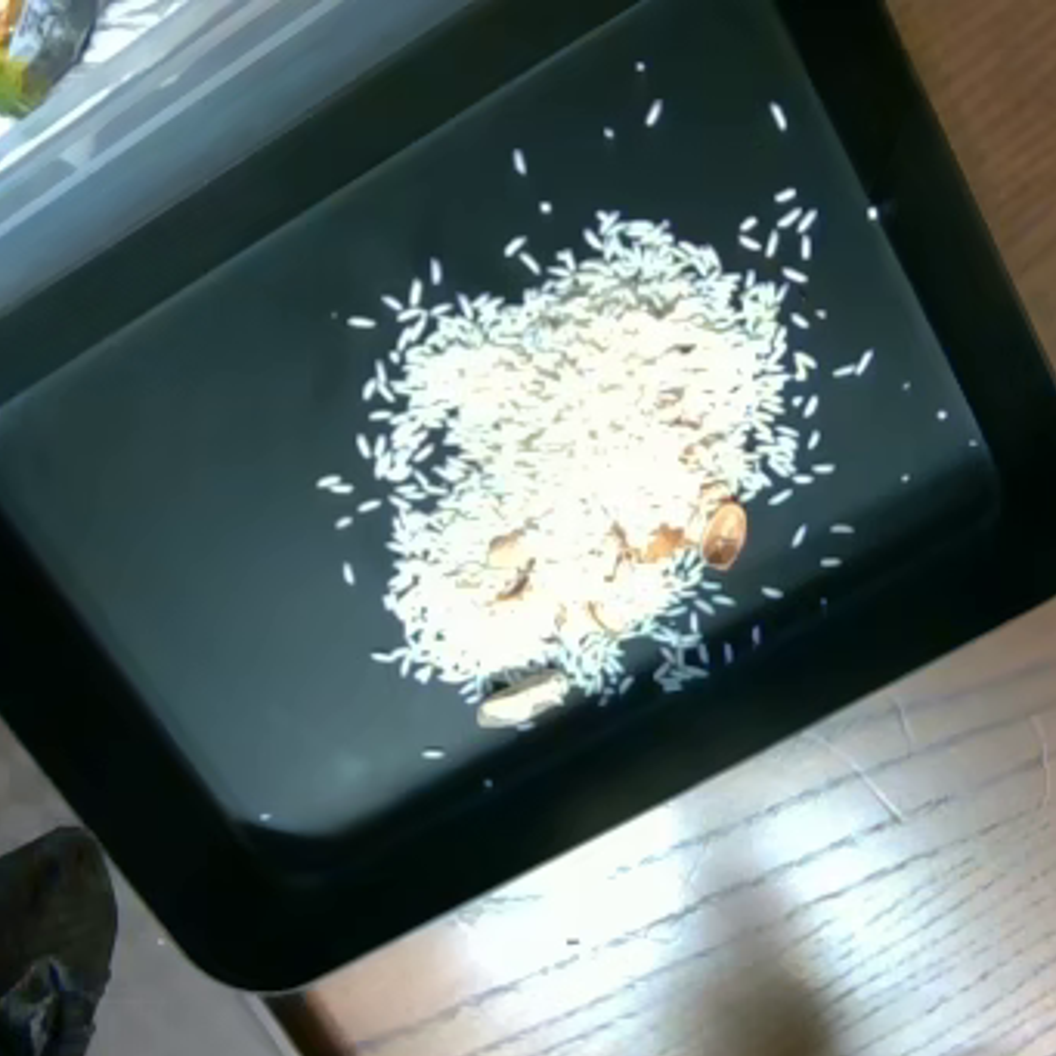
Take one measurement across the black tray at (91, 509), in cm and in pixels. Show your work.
Actual size ≈ 19.8 cm
Opposite edges: (297, 129), (651, 803)
Apparent size = √((651 - 297)² + (803 - 129)²) = 761 px
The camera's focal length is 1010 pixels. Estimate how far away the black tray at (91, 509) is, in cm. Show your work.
Distance from the camera = focal length · actual size / apparent size = 1010 · 19.8 / 761 = 26.3 cm
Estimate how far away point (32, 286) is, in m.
0.258
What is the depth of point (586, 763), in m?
0.295
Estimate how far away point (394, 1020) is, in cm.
32.6
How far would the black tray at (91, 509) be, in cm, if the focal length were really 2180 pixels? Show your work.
Distance from the camera = focal length · actual size / apparent size = 2180 · 19.8 / 761 = 56.7 cm
